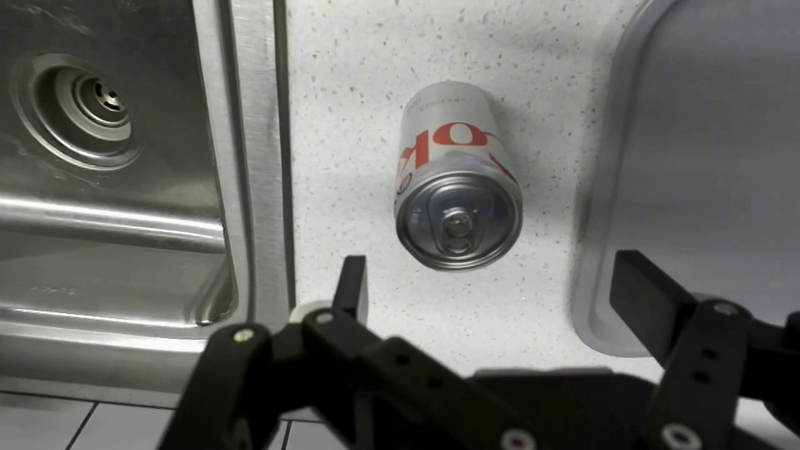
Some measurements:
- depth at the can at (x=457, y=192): 19 centimetres
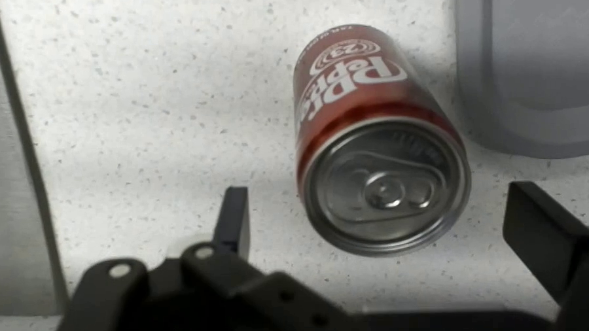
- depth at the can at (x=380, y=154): 15 centimetres
